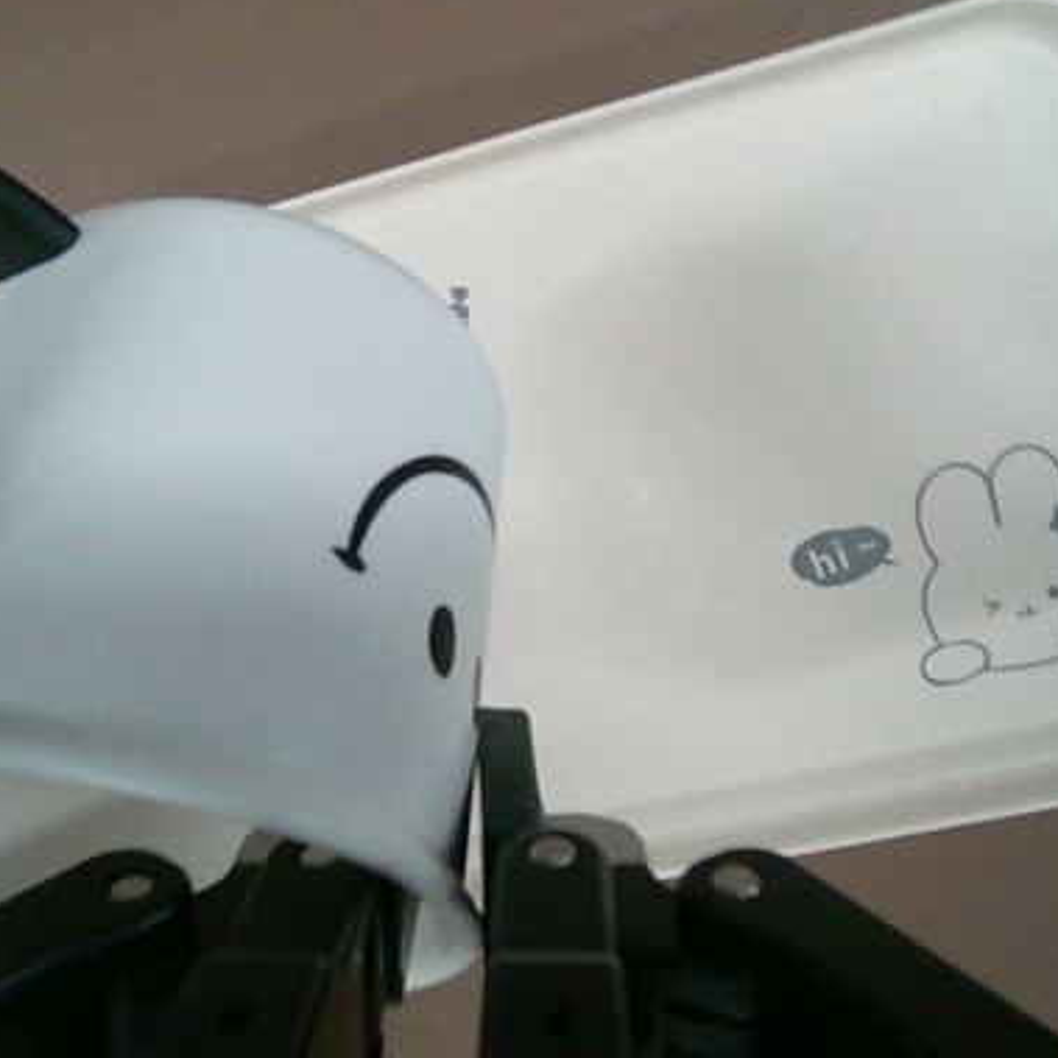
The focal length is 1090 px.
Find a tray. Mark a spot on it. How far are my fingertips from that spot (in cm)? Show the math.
Where the fingertips would meet: pixel (454, 809), depth ≈ 16.4 cm
Tray: pixel (877, 542), depth ≈ 31.0 cm
Ahead = object depth - fingertip depth = 31.0 - 16.4 = 14.6 cm
Right of the fingertips ≈ 11.2 cm
Down from the fingertips ≈ -2.1 cm
Straight-line distance = √(ahead² + right² + down²) = √(14.6² + 11.2² + (-2.1)²) = 18.5 cm
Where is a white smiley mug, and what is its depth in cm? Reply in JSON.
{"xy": [152, 590], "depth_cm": 10.8}
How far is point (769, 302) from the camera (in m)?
0.31
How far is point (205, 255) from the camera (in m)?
0.14
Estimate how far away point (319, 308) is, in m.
0.14
